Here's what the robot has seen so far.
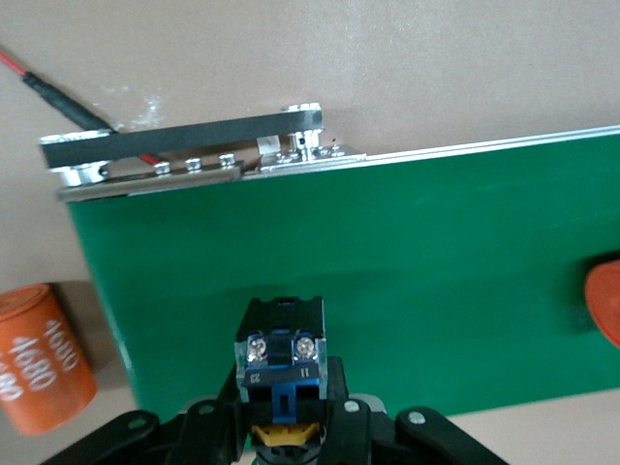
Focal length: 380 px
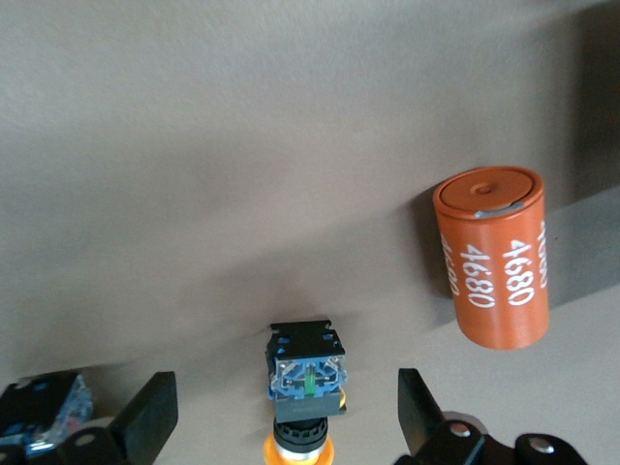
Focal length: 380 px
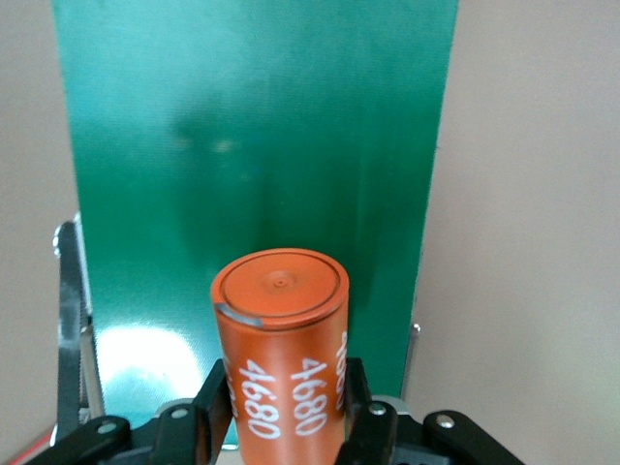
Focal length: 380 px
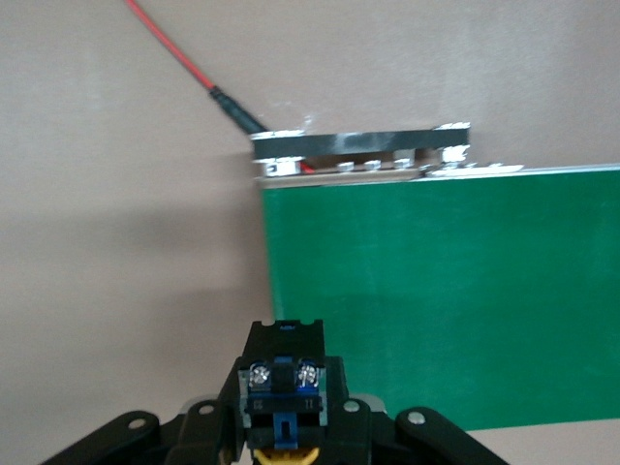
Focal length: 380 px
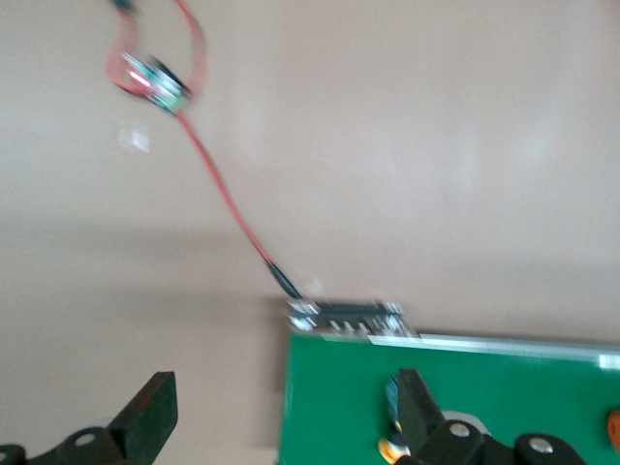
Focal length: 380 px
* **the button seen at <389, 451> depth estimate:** 15.3 inches
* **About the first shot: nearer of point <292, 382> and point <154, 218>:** point <292, 382>
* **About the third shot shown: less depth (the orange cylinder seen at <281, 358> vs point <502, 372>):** the orange cylinder seen at <281, 358>
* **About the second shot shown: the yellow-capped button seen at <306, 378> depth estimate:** 6.9 inches
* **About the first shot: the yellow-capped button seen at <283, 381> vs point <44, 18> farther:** point <44, 18>
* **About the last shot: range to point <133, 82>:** 15.5 inches
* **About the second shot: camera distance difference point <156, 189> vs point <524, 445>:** 2.3 inches
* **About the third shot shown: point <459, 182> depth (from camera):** 9.6 inches
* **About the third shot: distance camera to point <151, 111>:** 5.7 inches
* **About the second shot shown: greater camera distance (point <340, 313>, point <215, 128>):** point <340, 313>
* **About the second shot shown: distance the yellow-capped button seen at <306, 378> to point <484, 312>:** 3.5 inches
